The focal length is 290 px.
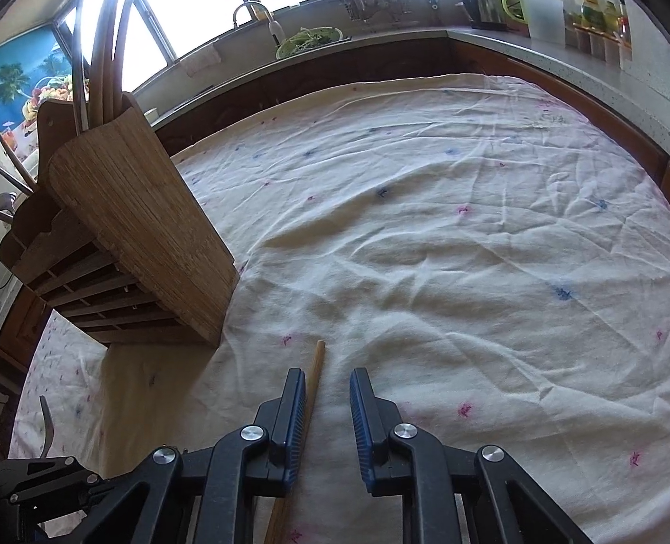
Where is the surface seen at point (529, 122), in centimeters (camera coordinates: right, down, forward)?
(20.4, -16.3, 22.7)

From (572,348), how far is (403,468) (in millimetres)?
98

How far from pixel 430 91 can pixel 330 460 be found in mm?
395

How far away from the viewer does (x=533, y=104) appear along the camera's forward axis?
0.812ft

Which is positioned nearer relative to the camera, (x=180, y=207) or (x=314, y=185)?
(x=180, y=207)

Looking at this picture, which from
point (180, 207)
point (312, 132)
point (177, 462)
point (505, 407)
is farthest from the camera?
point (312, 132)

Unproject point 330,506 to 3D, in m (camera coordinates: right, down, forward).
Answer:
(-0.001, 0.092, 0.088)

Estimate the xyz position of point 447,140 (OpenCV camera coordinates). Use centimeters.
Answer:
(10.2, -12.2, 23.4)

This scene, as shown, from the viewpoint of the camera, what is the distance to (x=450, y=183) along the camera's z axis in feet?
0.62

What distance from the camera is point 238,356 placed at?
14.9 cm

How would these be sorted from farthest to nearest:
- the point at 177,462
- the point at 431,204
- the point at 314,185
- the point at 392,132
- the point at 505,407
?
the point at 392,132, the point at 314,185, the point at 431,204, the point at 505,407, the point at 177,462

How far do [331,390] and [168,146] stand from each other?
139.5cm

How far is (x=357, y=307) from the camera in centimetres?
14.8

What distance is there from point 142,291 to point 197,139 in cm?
124.8

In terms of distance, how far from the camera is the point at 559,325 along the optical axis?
10.6 centimetres

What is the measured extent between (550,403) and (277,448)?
0.11 m

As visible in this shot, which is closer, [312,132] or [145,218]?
[145,218]

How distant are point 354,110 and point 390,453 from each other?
0.36 metres

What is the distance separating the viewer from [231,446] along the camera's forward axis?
2.57 inches

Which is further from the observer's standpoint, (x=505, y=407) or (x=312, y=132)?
(x=312, y=132)

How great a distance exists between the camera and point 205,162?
1.217 ft

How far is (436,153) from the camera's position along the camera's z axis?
221mm

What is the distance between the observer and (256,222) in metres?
0.23
